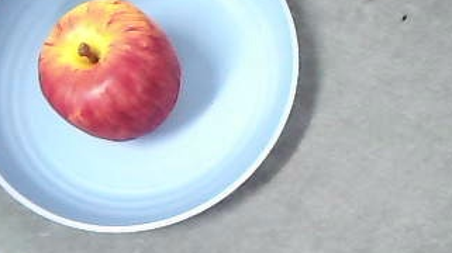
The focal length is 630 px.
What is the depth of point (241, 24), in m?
0.386
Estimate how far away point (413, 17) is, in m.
0.385
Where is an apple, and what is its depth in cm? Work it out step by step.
Pixel: (107, 69)
Edges: (58, 20), (161, 122)
Size in pixels = sqrt((161 - 58)**2 + (122 - 20)**2) = 145 px
True size ~ 7.5 cm
Distance = focal length * true size / size in pixels = 630 * 7.5 / 145 = 32.6 cm
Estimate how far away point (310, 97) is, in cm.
38.0
